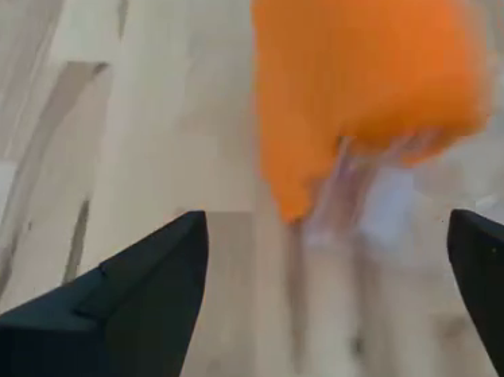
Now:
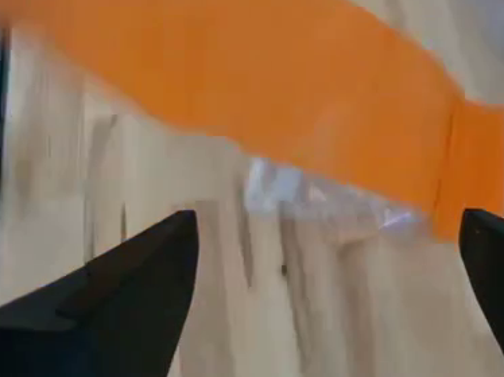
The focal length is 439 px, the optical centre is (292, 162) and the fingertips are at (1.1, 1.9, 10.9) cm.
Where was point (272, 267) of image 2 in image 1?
[339, 339]
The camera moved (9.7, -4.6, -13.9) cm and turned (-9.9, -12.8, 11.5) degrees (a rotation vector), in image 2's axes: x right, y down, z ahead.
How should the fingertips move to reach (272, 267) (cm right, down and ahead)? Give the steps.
In image 1: (339, 339)
Lens distortion: small
Without the rotation = (339, 339) rotated by (9.9, 12.8, -11.5) degrees = (465, 241)
Shift in x = 465 - 272 = 193 px
Pixels from centre = 465 - 292 = 173 px
Depth = (focal length * move right - pixels from centre * move ahead) / shift = (439 * 9.7 - 173 * (-13.9)) / 193 = (4258.3 - (-2404.7)) / 193 = 6663 / 193 = 34.5 cm
Right of the camera = (x - centre x) * depth / focal length = (272 - 292) * 34.5 / 439 = -1.6 cm
Down from the camera = (y - centre y) * depth / focal length = (267 - 162) * 34.5 / 439 = 8.3 cm
Offset = (right, down, depth) - fingertips = (-1.6, 8.3, 34.5) - (1.1, 1.9, 10.9) = (-2.7, 6.4, 23.6) cm
Is that point where the fingertips would close? no
